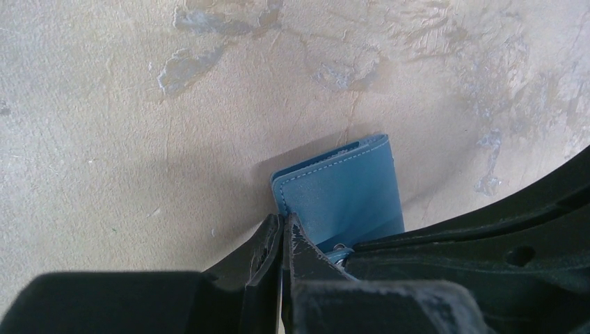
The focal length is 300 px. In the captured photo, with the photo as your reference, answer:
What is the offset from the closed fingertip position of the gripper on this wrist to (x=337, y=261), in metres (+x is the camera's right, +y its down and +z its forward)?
(0.028, 0.023, 0.009)

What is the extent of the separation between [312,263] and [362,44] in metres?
0.132

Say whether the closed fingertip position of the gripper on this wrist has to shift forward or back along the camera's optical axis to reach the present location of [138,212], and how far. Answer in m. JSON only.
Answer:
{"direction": "back", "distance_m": 0.018}

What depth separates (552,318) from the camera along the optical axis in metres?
0.105

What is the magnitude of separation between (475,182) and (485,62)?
0.093 m

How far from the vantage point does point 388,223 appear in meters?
0.177

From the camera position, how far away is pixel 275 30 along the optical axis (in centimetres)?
14.4

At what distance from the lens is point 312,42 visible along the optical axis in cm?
15.3

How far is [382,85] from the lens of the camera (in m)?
0.179

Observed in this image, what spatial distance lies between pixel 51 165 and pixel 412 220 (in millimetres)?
206

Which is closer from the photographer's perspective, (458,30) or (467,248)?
(467,248)

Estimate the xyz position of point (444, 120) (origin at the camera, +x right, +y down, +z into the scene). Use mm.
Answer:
(103, -35, 211)

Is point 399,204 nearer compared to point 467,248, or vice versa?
point 467,248

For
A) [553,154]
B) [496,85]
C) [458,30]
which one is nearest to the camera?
[458,30]

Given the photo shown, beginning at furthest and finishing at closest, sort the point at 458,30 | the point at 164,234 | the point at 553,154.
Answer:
the point at 553,154 > the point at 458,30 > the point at 164,234

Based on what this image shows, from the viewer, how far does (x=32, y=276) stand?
0.116m

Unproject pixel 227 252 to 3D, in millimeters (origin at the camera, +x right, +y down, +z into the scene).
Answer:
(-37, 42, 152)

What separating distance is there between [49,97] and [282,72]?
0.095 meters

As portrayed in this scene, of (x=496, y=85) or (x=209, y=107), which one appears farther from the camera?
(x=496, y=85)

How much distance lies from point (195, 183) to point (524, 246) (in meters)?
0.133

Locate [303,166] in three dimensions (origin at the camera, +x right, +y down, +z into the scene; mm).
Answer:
(2, -2, 161)

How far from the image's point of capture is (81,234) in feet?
0.398

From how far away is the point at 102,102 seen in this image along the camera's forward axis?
0.117 m

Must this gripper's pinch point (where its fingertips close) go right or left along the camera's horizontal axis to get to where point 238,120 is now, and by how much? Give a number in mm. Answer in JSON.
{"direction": "left", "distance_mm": 22}

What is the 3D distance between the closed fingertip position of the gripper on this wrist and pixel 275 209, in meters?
0.014

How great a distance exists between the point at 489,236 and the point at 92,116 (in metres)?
0.165

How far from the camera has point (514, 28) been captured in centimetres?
22.9
